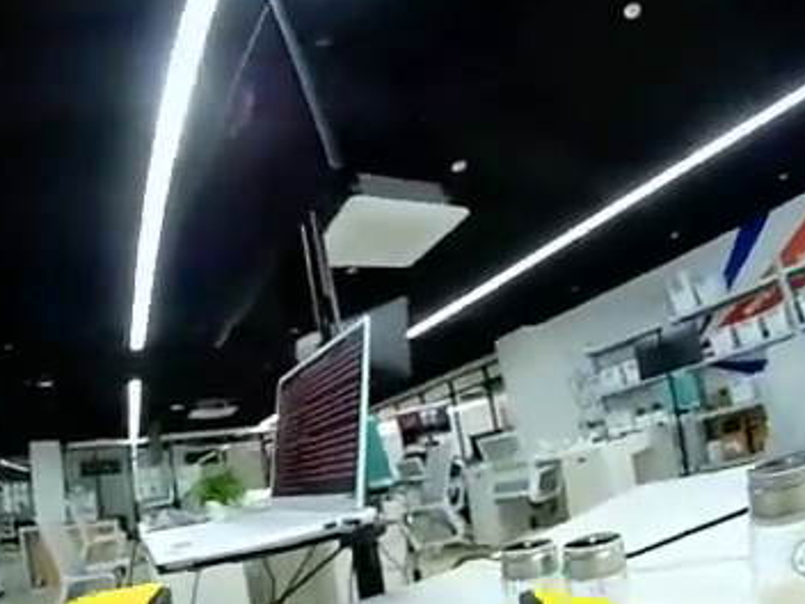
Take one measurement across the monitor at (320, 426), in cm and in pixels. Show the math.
Real span ≈ 22.9 cm
Opposite edges: (318, 498), (323, 347)
Span in pixels = √((323 − 318)² + (498 − 347)²) = 151 px
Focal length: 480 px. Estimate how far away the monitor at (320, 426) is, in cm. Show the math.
Distance from the camera = focal length × real span ÷ span in pixels = 480 × 22.9 ÷ 151 = 72.8 cm
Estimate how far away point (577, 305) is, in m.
5.283
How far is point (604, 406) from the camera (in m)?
4.614
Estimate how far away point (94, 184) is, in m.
2.566
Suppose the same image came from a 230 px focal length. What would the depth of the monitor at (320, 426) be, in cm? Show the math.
Distance from the camera = focal length × real span ÷ span in pixels = 230 × 22.9 ÷ 151 = 34.9 cm
